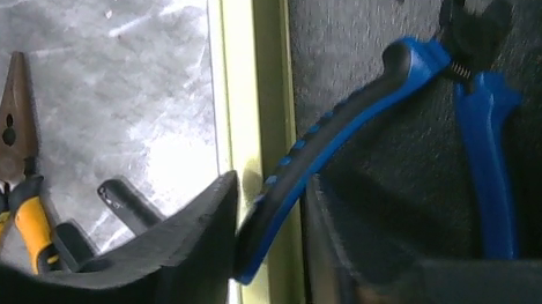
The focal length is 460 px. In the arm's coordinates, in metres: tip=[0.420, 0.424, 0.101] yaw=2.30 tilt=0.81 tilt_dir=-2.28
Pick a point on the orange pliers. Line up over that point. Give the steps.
Orange pliers: at (13, 185)
Spot straight below the gripper: (271, 184)
Offset right in the picture ≈ -0.152 m
Offset up in the picture ≈ -0.018 m
Picture right, in the arm's axes = (cos(yaw), sin(yaw)) = (cos(2.30), sin(2.30)) = (-0.666, 0.746)
Picture up, in the arm's axes = (-sin(yaw), cos(yaw)) = (-0.746, -0.666)
Move = offset right × picture right + offset up × picture up = -0.152 × (-0.666, 0.746) + (-0.018) × (-0.746, -0.666) = (0.115, -0.101) m
Target = tip + move = (0.420, 0.424) + (0.115, -0.101) = (0.535, 0.323) m
Length of the move = √(0.115² + (-0.101)²) = 0.153 m
Lined up before moving (within 0.02 m)? 0.153 ≥ 0.02, so no
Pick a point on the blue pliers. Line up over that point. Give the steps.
Blue pliers: at (459, 54)
Spot straight below the gripper: (271, 184)
Offset right in the picture ≈ 0.067 m
Offset up in the picture ≈ 0.045 m
Picture right, in the arm's axes = (cos(yaw), sin(yaw)) = (cos(2.30), sin(2.30)) = (-0.666, 0.746)
Picture up, in the arm's axes = (-sin(yaw), cos(yaw)) = (-0.746, -0.666)
Move = offset right × picture right + offset up × picture up = 0.067 × (-0.666, 0.746) + 0.045 × (-0.746, -0.666) = (-0.078, 0.020) m
Target = tip + move = (0.420, 0.424) + (-0.078, 0.020) = (0.342, 0.444) m
Length of the move = √((-0.078)² + 0.020²) = 0.081 m
Lined up before moving (within 0.02 m)? 0.081 ≥ 0.02, so no
